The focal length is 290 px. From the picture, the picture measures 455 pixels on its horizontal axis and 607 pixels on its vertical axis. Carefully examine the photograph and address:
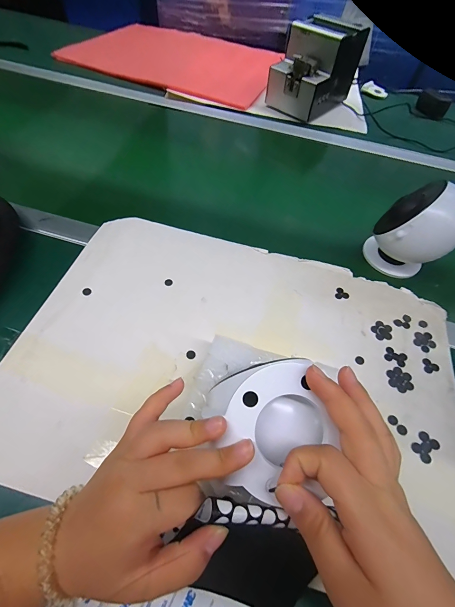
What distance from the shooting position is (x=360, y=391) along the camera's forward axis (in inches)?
7.31

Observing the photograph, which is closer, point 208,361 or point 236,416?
point 236,416

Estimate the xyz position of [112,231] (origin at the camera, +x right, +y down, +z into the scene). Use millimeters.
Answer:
(-166, -105, 425)

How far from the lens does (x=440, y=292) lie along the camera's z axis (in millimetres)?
867

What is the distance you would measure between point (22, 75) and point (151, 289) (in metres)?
0.748

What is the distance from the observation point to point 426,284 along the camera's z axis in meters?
0.887

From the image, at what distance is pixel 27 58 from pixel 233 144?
625mm

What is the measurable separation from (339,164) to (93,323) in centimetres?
104.1

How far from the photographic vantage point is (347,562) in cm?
14.3

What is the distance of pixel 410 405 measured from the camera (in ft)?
1.058

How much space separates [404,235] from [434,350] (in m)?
0.147

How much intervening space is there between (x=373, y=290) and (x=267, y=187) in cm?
86.9

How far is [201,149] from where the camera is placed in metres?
1.045

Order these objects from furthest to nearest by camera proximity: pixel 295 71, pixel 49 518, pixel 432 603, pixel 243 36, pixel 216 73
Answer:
1. pixel 243 36
2. pixel 216 73
3. pixel 295 71
4. pixel 49 518
5. pixel 432 603

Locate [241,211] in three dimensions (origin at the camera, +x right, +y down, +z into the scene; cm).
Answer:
(5.8, -37.9, 120.7)

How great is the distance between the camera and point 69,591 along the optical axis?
16.6cm

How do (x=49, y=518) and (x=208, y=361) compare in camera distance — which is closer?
(x=49, y=518)

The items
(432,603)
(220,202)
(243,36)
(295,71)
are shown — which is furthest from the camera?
(220,202)

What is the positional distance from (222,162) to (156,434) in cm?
109.8

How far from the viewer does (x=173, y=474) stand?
16.6 cm

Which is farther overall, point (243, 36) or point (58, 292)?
point (243, 36)

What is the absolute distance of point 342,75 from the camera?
665mm

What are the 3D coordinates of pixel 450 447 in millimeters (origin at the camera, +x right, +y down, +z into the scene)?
(228, 147, 300)
